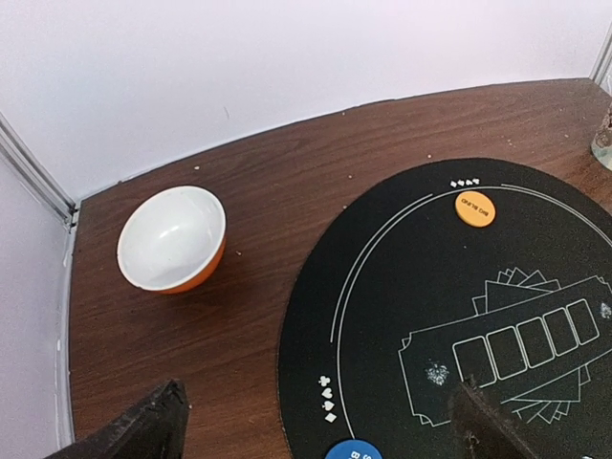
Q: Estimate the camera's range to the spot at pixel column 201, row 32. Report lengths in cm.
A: 31.2
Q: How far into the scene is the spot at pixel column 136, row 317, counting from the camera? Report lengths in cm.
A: 30.0
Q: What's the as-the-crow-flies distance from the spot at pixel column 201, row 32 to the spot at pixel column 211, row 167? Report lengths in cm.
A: 17.8
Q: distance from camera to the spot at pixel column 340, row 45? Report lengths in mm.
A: 381
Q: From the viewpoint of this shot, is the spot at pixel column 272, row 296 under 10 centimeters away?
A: no
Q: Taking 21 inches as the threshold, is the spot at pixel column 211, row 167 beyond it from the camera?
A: no
